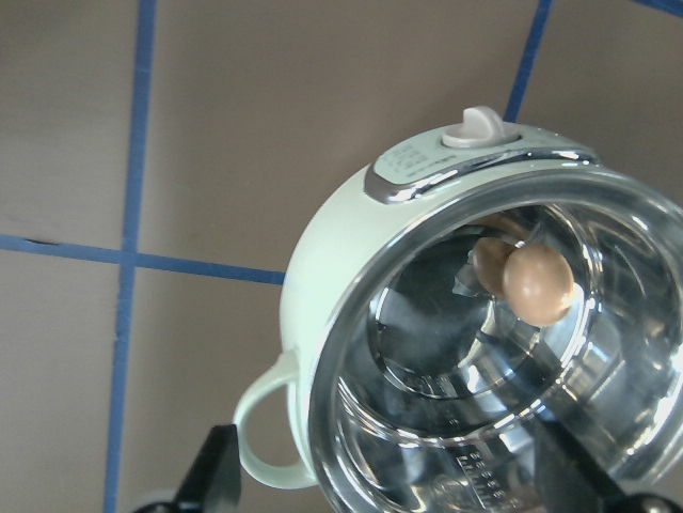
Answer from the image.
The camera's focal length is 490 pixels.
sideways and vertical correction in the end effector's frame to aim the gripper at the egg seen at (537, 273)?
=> 103 millimetres right, 34 millimetres up
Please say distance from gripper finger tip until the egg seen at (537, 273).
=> approximately 176 millimetres
